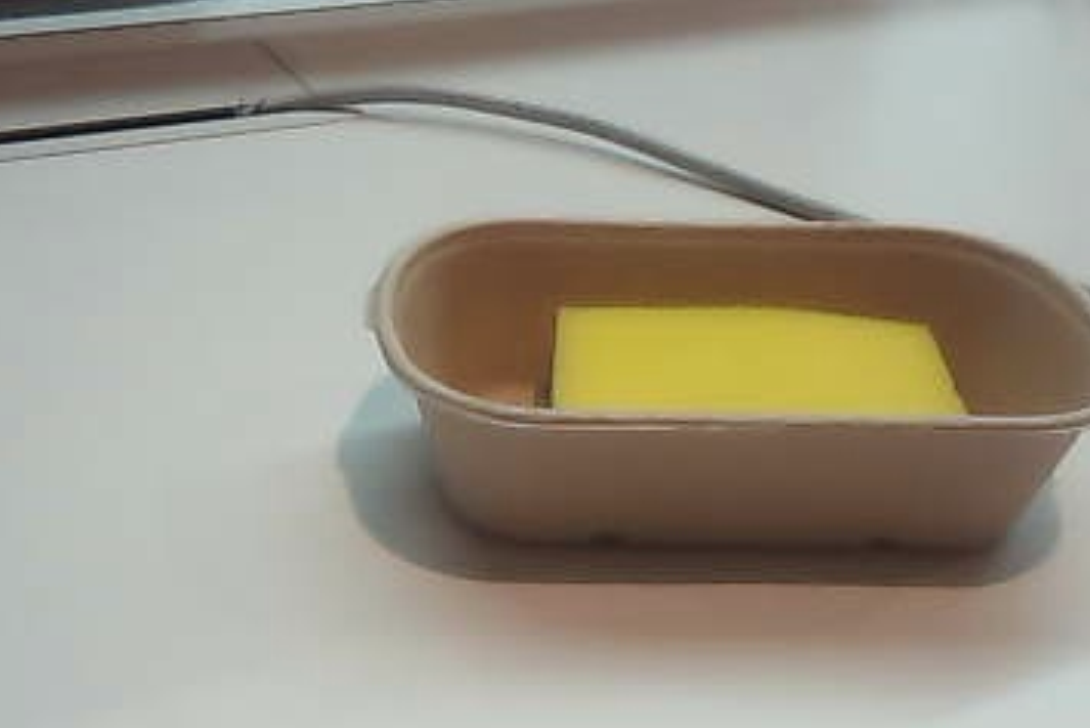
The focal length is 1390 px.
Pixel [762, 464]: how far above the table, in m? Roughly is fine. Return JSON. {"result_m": 0.04}
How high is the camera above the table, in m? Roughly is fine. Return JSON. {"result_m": 0.21}
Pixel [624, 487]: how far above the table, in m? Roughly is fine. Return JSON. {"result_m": 0.03}
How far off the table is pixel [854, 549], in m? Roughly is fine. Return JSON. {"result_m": 0.00}
